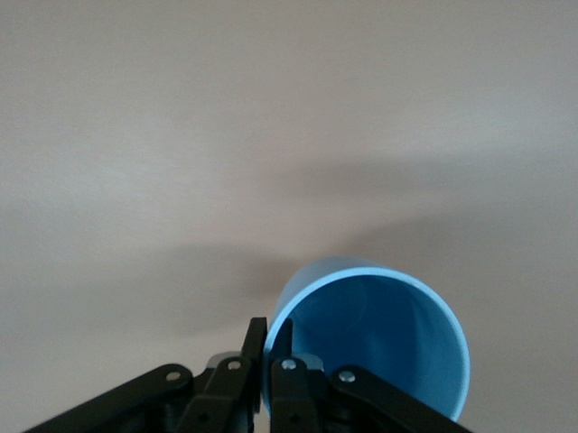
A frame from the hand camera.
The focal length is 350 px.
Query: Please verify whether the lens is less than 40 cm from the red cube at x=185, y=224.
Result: The camera can't see the red cube from here.
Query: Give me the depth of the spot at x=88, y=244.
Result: ~27.9 cm
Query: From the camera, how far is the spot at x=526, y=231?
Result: ~30.3 cm
